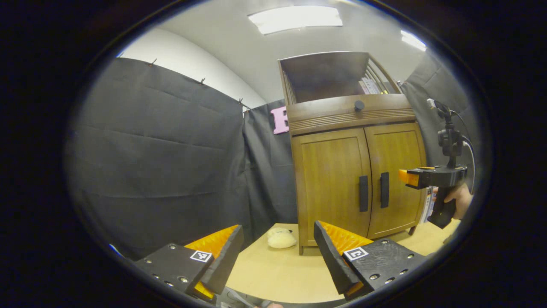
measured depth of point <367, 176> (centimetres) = 36.7
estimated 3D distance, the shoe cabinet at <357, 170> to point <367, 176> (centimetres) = 4.5
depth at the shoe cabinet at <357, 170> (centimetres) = 38.8
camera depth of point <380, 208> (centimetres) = 32.7
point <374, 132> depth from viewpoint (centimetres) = 36.1
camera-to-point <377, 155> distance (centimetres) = 35.4
